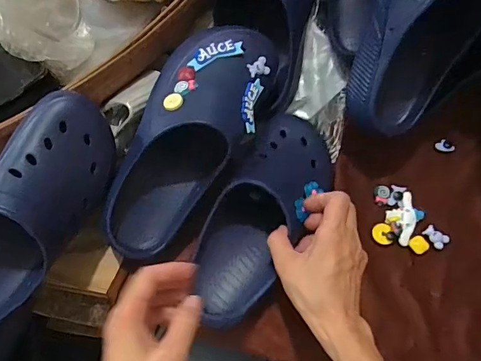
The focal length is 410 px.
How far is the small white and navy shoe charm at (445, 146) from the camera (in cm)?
51.9
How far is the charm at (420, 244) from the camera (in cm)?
46.6
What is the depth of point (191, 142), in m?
0.419
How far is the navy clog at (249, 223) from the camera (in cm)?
45.0
